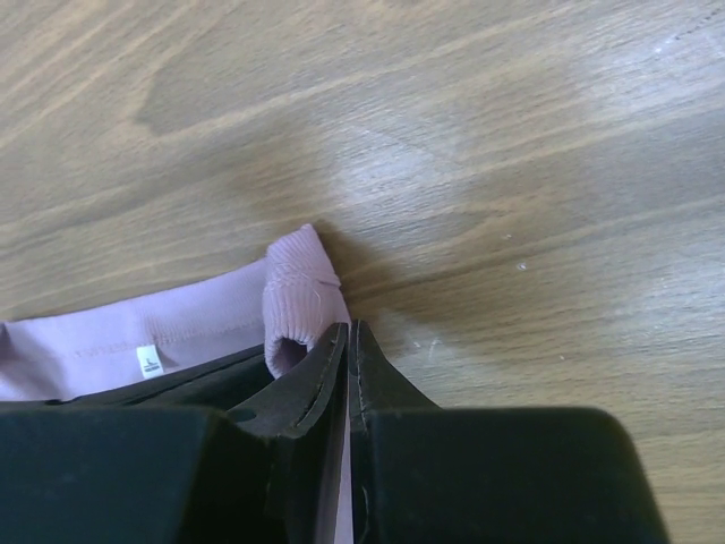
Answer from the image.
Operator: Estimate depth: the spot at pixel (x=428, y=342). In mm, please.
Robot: I'd say 164 millimetres.
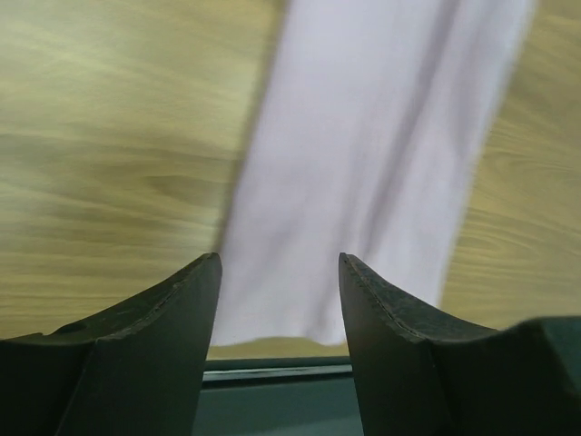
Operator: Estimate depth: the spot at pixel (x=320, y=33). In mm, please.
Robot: I'd say 202 millimetres.
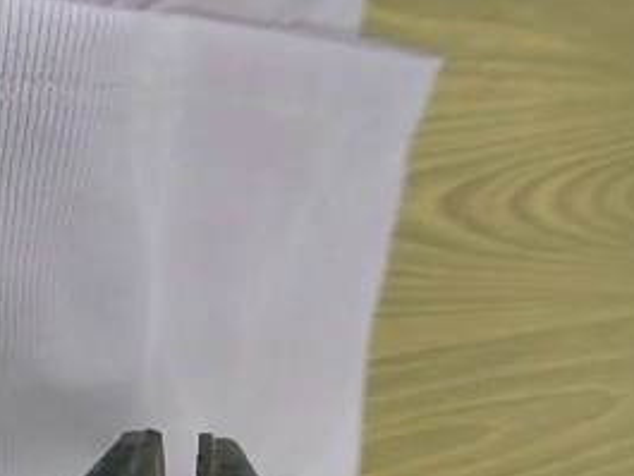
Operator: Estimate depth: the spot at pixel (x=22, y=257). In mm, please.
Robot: I'd say 190 millimetres.
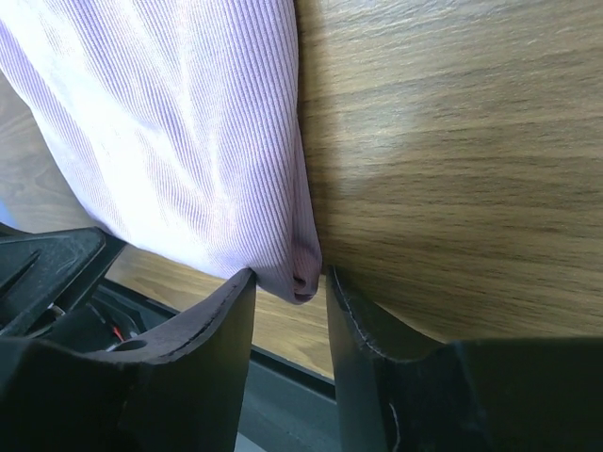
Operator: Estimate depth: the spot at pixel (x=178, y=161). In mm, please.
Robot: I'd say 151 millimetres.
